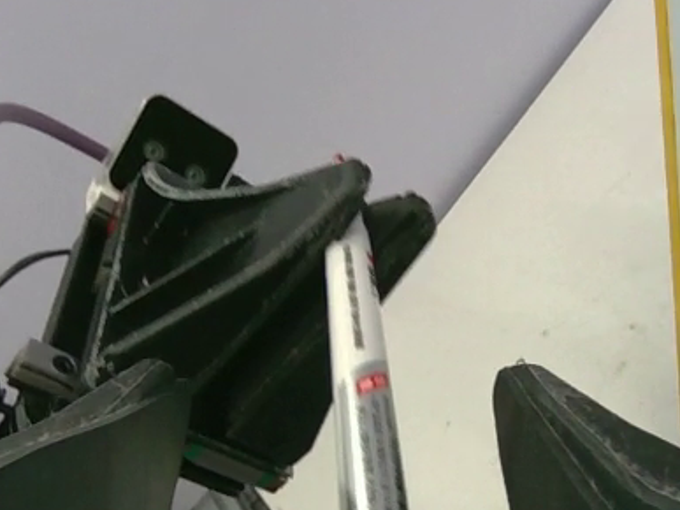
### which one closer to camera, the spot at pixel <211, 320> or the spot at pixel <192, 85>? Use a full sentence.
Comparing the spot at pixel <211, 320> with the spot at pixel <192, 85>, the nearer to the camera is the spot at pixel <211, 320>.

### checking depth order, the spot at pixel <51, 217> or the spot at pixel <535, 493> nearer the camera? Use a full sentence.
Of the spot at pixel <51, 217> and the spot at pixel <535, 493>, the camera is closer to the spot at pixel <535, 493>.

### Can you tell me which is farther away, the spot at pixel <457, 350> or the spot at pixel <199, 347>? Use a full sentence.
As for the spot at pixel <457, 350> and the spot at pixel <199, 347>, the farther away is the spot at pixel <457, 350>.

